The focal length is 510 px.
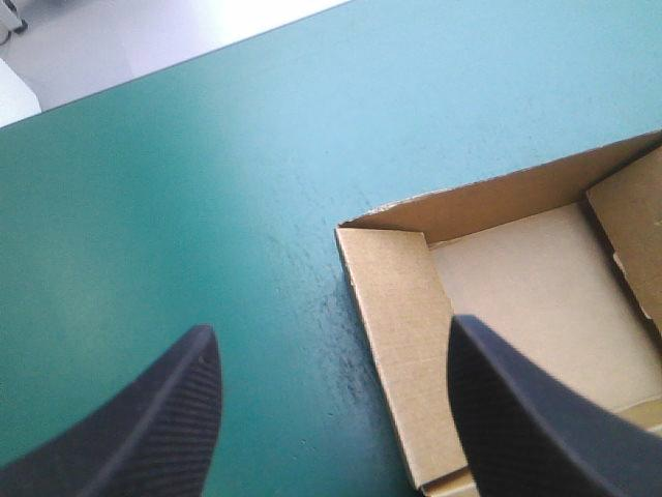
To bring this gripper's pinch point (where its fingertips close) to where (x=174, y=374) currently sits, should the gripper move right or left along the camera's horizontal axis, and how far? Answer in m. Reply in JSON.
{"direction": "left", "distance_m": 0.029}

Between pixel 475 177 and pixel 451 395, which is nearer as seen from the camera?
pixel 451 395

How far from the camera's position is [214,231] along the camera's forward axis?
1.657ft

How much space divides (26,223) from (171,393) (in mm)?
519

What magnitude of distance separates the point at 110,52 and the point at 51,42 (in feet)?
0.274

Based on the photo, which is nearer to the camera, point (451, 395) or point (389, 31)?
point (451, 395)

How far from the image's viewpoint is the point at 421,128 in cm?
53.2

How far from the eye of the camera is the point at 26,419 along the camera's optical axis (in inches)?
17.62

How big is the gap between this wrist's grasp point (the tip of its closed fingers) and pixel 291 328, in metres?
0.348

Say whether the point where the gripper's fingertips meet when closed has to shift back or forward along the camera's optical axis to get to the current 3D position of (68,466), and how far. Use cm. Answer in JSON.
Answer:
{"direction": "back", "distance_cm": 5.4}

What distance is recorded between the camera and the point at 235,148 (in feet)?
1.776

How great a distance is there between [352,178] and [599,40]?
311mm

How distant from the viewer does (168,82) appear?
1.911 feet

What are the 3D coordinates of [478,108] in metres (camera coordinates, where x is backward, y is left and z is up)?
(-0.536, -0.158, 0.120)

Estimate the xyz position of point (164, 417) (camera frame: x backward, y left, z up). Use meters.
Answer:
(-0.084, 0.027, -0.032)

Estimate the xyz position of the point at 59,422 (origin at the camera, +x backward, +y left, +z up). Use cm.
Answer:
(-44.4, 23.0, -17.2)

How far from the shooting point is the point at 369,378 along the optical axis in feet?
1.433

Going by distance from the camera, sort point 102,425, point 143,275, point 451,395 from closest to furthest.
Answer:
point 102,425 → point 451,395 → point 143,275

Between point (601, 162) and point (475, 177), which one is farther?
point (475, 177)

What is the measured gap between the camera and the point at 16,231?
1.712ft

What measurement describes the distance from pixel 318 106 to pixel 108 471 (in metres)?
0.515

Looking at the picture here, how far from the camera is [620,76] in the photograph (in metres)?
0.539

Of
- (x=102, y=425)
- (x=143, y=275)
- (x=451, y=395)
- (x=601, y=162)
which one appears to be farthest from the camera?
(x=143, y=275)

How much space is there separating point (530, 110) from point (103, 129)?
0.454 metres

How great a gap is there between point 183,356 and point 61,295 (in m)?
0.455

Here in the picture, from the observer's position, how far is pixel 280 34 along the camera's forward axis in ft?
1.959

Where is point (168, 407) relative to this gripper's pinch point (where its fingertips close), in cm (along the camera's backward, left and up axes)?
(3.4, 2.8, 0.1)
